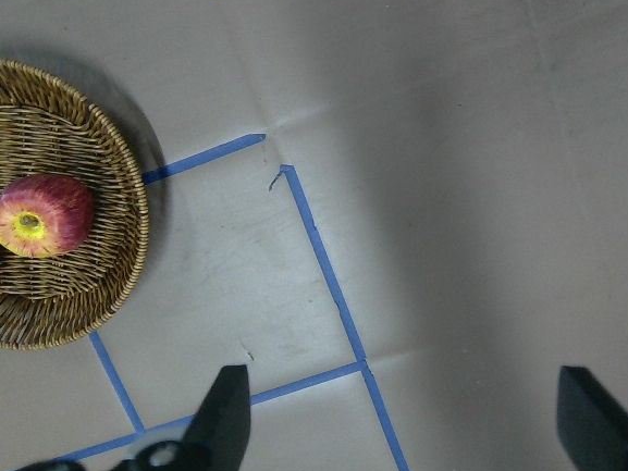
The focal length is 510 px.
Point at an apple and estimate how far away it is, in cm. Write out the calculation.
Pixel: (44, 215)
Opposite edges: (47, 174), (47, 257)
Span in the image = 257 - 174 = 83 px
True span ~ 6.7 cm
Depth = focal length * true span / span in the image = 510 * 6.7 / 83 = 41.2 cm
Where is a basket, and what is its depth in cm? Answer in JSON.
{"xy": [109, 281], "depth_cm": 45.7}
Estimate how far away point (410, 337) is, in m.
0.480
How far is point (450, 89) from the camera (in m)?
0.429
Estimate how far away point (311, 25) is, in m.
0.419
